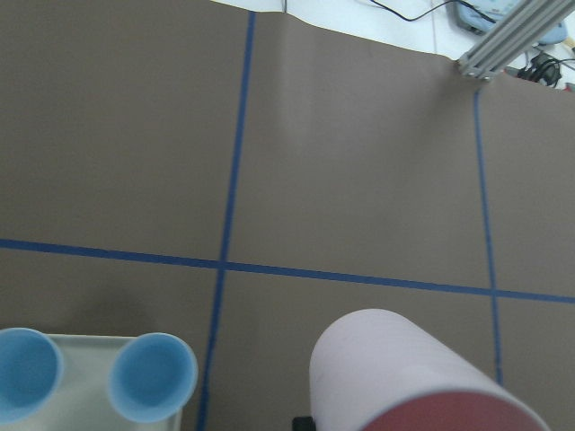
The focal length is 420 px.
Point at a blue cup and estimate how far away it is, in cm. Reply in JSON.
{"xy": [153, 382], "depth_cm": 44.0}
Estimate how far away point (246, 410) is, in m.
0.467
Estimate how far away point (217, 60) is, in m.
0.591
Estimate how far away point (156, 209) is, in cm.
50.4
